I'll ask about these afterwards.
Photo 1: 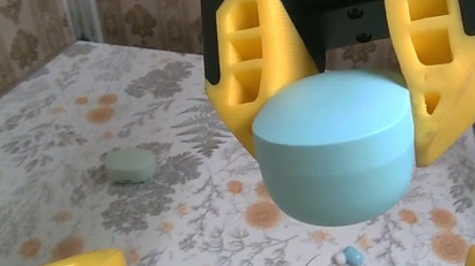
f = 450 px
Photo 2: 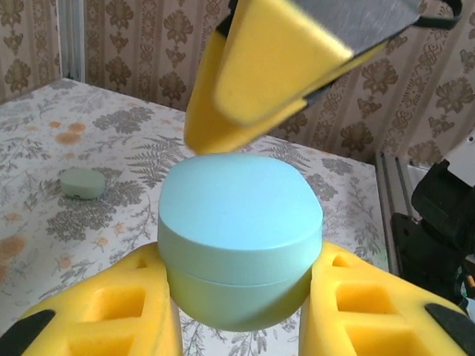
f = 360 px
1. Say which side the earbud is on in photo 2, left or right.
Left
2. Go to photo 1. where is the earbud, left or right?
Right
